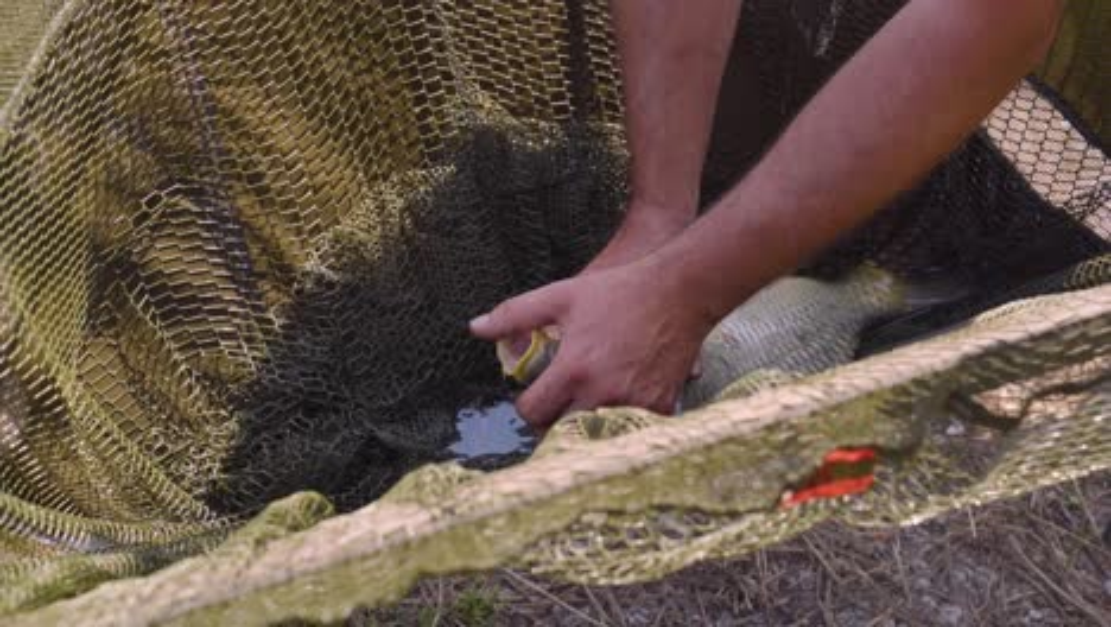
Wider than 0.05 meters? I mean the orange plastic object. no
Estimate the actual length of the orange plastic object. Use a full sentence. Measured along its longest side, the orange plastic object is about 0.06 meters.
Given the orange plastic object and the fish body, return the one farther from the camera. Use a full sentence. Seen from the camera, of the orange plastic object and the fish body the further one is the fish body.
